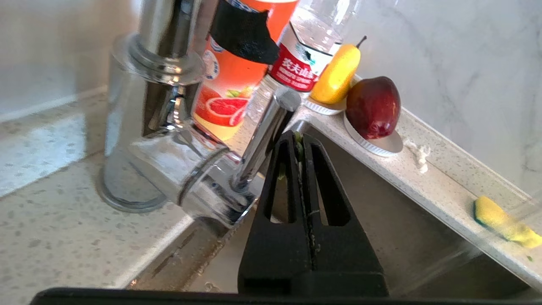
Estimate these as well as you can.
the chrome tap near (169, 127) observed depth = 7.1 in
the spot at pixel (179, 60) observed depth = 6.3 in
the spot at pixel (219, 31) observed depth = 8.7 in
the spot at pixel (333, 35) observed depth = 10.9 in
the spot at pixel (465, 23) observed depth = 16.4 in
